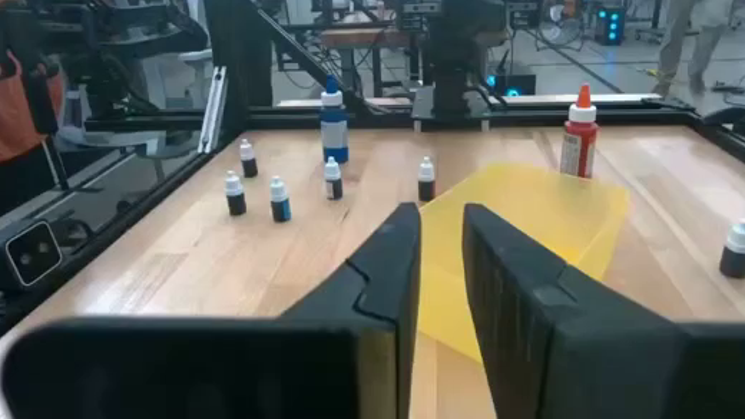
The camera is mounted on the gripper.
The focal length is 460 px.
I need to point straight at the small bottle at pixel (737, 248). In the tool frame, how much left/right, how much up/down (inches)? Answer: 10.2 in to the right; 5.4 in down
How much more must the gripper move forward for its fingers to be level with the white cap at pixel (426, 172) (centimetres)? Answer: 37.7 cm
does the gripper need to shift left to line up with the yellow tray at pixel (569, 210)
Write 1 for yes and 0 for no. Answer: 0
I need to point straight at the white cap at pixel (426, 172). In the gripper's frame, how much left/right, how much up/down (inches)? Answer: 0.8 in to the right; 5.3 in down
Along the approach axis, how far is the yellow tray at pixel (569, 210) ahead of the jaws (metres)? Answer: 0.267 m
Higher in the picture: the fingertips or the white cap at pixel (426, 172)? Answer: the white cap at pixel (426, 172)
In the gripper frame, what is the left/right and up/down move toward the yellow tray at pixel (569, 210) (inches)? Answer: 5.5 in to the right; 4.9 in down
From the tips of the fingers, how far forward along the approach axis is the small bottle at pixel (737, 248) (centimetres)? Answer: 22.0 cm
